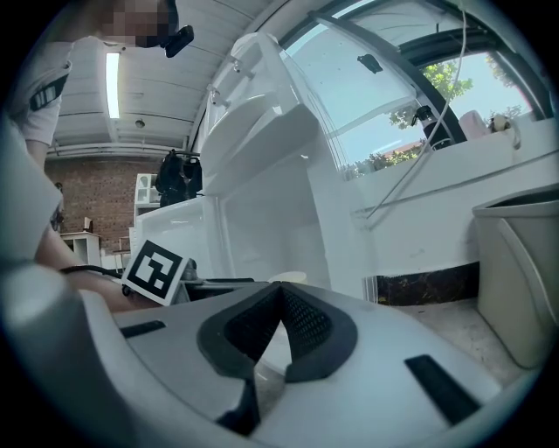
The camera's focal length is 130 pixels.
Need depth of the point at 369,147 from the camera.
30.2 centimetres from the camera.
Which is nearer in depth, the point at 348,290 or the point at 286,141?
The point at 348,290, it seems.
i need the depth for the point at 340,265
14.4 centimetres or so.
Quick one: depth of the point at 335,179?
Close to 14.3 centimetres.
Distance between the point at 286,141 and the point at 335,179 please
I'd say 8.7 centimetres.
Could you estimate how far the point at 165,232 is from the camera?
The depth is 32.1 centimetres.
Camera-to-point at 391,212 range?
Its depth is about 28.0 centimetres.
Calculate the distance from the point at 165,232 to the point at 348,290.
I'd say 46.6 centimetres.
